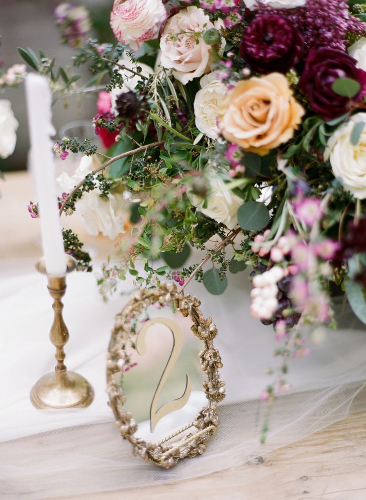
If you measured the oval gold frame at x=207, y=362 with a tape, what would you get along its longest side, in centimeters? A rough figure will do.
18cm
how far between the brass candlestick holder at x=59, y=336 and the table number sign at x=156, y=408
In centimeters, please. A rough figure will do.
13cm
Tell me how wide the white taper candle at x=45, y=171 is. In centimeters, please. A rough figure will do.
2cm
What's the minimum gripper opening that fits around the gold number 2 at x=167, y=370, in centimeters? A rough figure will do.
5cm
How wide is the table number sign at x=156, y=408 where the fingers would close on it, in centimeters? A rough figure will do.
11cm
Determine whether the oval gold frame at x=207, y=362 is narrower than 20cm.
yep
